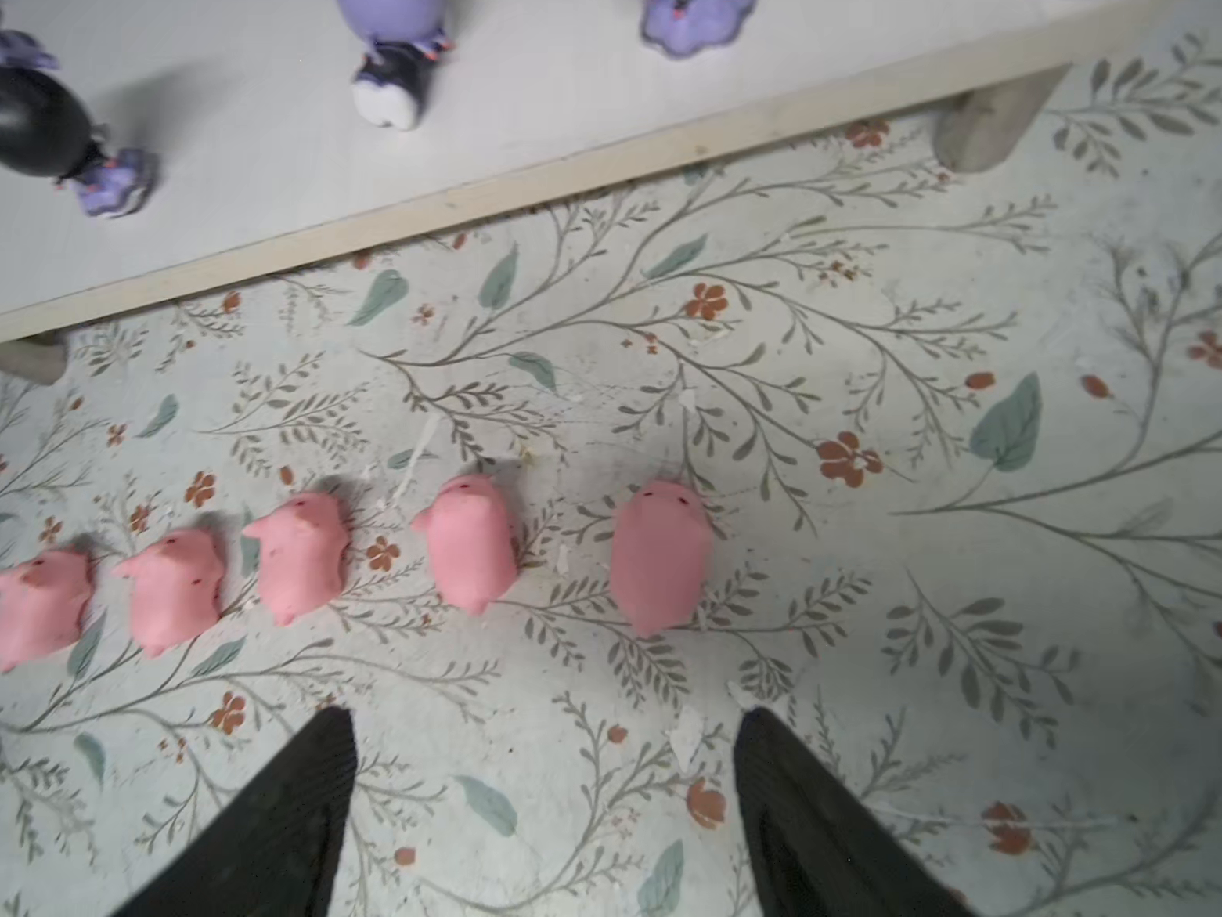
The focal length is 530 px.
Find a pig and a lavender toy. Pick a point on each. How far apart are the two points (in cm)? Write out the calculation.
Pig: pixel (664, 536), depth ~ 16.6 cm
Lavender toy: pixel (695, 14), depth ~ 15.2 cm
Offset across the image ~ 14.3 cm
Depth offset = 16.6 - 15.2 = 1.4 cm
Straight-line distance = sqrt(offset across the image**2 + depth offset**2) = sqrt(14.3**2 + 1.4**2) = 14.4 cm
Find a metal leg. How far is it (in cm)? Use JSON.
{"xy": [988, 122], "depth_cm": 17.7}
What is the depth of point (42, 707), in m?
0.243
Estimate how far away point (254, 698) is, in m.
0.217
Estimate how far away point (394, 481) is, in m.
0.226
